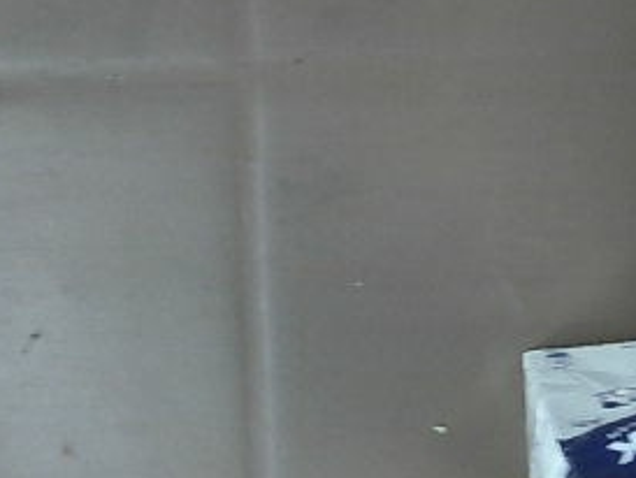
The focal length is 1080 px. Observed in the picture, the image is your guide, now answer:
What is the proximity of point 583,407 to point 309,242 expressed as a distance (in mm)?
139

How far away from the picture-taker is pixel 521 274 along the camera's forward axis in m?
0.452

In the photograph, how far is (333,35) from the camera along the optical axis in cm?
44.3

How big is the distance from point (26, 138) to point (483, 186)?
190 millimetres

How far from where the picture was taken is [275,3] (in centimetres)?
44.3

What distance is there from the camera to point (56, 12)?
1.477 feet

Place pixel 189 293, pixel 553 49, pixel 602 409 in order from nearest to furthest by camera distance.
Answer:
pixel 602 409 < pixel 553 49 < pixel 189 293

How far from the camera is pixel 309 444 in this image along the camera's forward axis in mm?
471

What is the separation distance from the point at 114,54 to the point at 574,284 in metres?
0.212

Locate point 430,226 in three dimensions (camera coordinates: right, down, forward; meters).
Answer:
(0.047, -0.005, 0.452)

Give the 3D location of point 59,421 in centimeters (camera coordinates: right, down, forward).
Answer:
(-11.2, 7.9, 47.7)

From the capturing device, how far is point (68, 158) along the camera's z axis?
45.9 centimetres

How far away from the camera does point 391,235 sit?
454 millimetres

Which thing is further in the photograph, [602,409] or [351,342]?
[351,342]

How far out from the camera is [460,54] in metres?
0.440

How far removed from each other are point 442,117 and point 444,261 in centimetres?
6.0

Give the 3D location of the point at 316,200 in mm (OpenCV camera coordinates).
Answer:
(0, -16, 454)

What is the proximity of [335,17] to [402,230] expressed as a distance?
91mm

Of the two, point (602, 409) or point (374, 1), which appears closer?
point (602, 409)

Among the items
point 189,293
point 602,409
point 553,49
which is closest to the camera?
point 602,409

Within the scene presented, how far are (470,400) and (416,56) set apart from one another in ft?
0.486

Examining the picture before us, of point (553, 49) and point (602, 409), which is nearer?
point (602, 409)

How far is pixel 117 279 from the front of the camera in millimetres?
466
